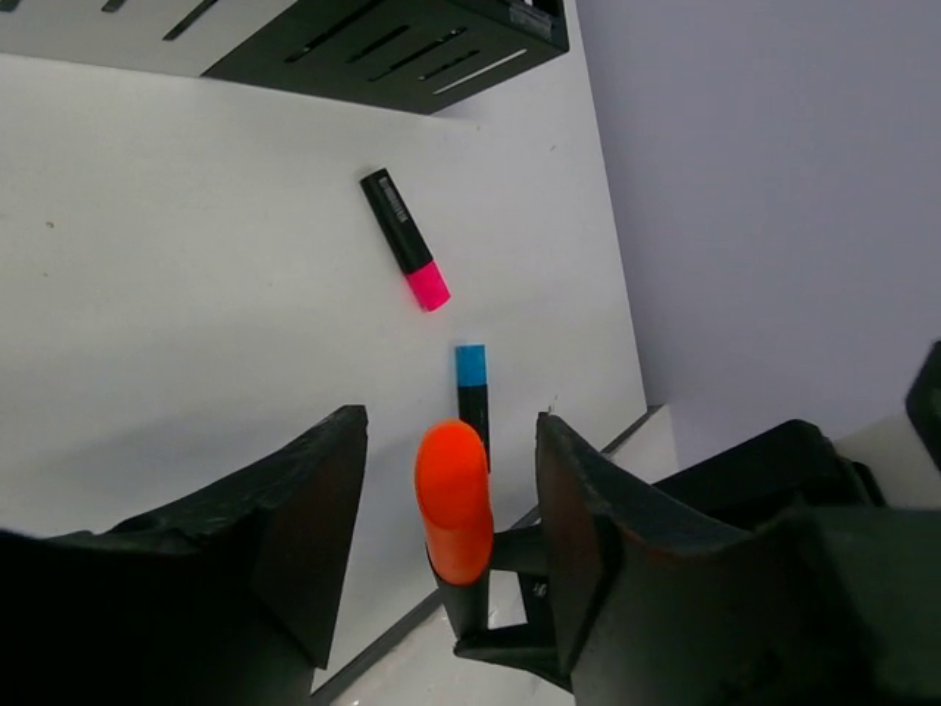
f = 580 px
Find a pink-capped highlighter and give the pixel. If it isn't there, say "unknown".
=> <405, 240>
Point to an orange cap, then give the depth in m. If it isn't there, say "unknown".
=> <453, 499>, 0.13 metres
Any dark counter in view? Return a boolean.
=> false
